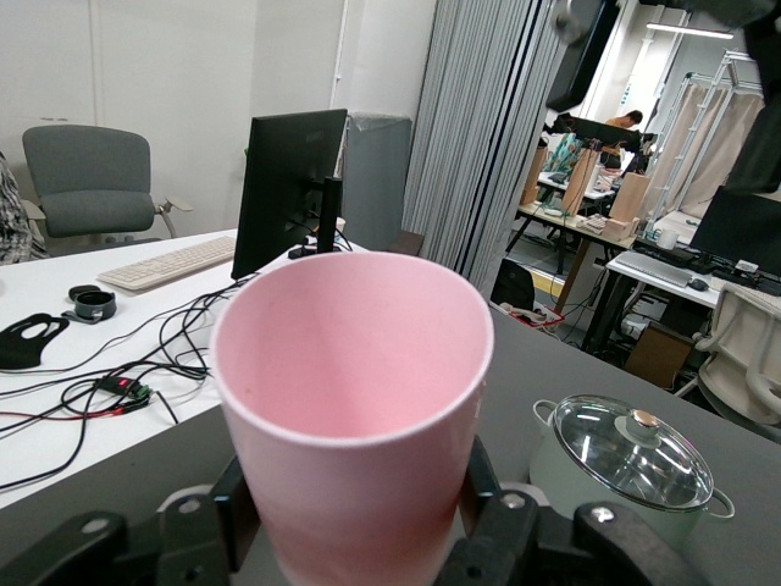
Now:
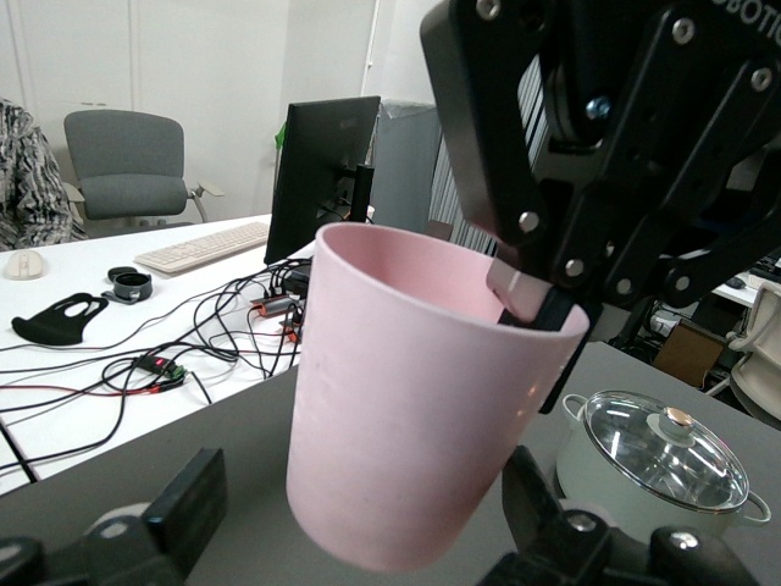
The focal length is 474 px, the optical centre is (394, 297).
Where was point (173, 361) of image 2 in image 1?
[138, 381]
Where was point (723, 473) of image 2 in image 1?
[688, 471]
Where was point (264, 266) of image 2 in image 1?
[232, 281]
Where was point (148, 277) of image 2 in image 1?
[111, 295]
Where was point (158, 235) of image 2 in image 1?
[122, 251]
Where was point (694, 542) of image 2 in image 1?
on the gripper
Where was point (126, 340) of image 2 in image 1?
[87, 360]
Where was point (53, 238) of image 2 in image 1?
[11, 258]
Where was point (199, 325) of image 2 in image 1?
[165, 343]
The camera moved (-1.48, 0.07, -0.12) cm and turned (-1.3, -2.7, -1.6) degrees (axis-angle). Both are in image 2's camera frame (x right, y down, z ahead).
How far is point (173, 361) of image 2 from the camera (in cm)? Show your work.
Same point in image 1: (138, 381)
Lens distortion: small
With the camera's turn undone = (138, 381) rotated by (1.3, 2.7, 1.6) degrees = (165, 361)
Disparity in x = 165 - 173 = -8 px, too small to triangulate
Depth ≈ 84.4 cm
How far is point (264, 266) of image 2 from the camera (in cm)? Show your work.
Same point in image 1: (232, 281)
Lens distortion: small
With the camera's turn undone = (232, 281) rotated by (1.3, 2.7, 1.6) degrees = (257, 266)
Disparity in x = 257 - 264 = -7 px, too small to triangulate
Depth ≈ 126.0 cm
